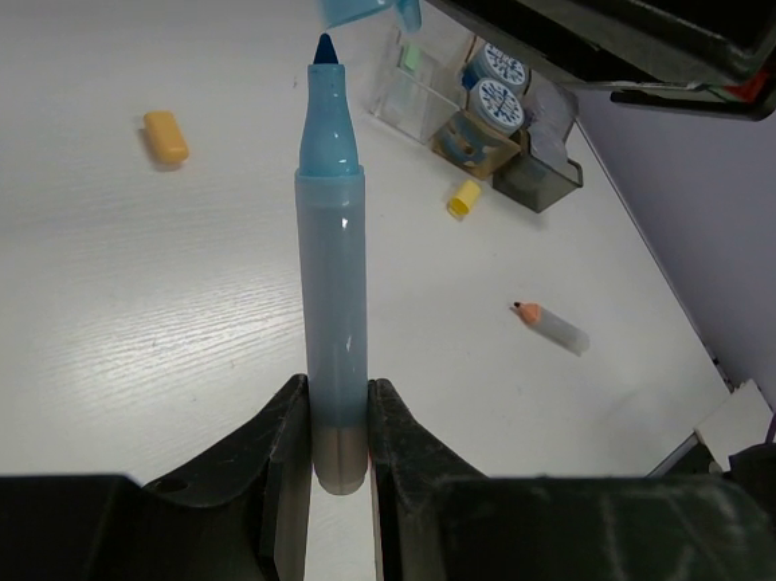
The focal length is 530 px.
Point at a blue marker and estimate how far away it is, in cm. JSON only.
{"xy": [329, 175], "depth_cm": 10.0}
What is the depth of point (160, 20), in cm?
45.5
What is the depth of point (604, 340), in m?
0.60
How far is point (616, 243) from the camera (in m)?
0.69
